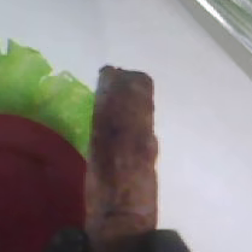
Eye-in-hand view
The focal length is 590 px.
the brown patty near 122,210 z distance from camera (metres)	0.114
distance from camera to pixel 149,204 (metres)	0.117
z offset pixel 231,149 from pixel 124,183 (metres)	0.142
